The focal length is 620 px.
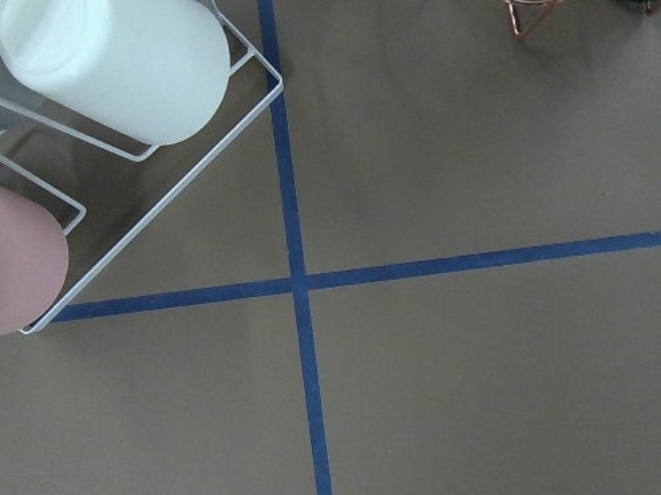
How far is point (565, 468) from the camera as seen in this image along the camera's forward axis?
0.402 m

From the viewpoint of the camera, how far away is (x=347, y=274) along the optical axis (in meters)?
0.405

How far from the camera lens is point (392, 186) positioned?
40.6cm

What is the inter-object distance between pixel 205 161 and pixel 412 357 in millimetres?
184

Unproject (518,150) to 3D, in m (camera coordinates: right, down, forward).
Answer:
(0.123, -0.064, 0.406)

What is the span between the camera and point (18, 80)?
0.923 feet

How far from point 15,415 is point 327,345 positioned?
0.674 ft

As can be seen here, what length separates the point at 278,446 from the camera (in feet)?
1.317

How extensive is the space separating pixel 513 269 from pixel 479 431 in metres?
0.108

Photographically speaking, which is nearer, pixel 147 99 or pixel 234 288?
pixel 147 99

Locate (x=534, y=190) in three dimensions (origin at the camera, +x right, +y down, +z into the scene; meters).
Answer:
(0.134, -0.037, 0.406)

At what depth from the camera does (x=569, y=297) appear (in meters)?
0.404

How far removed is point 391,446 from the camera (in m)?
0.402

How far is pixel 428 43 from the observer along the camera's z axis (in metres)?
0.408

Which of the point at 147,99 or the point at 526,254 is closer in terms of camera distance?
the point at 147,99

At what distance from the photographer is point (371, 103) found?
40.7 centimetres

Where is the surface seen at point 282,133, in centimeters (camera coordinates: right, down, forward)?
(-3.1, -7.4, 40.7)

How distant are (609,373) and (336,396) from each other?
18.0 cm

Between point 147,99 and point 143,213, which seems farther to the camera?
point 143,213

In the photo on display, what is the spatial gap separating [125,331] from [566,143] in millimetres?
312

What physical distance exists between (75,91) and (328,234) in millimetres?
189
